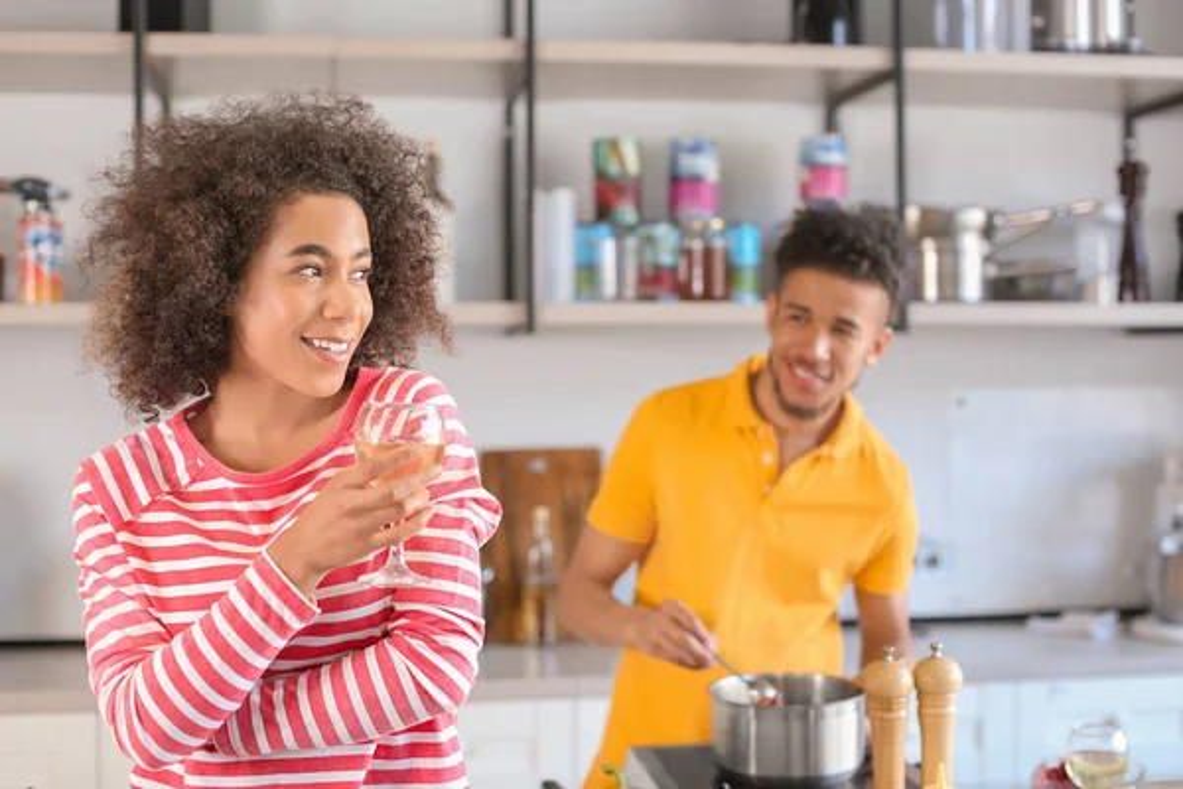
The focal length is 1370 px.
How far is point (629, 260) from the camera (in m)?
2.576
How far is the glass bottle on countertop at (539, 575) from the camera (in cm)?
269.1
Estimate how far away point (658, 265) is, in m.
2.562
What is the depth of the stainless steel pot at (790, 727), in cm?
137.5
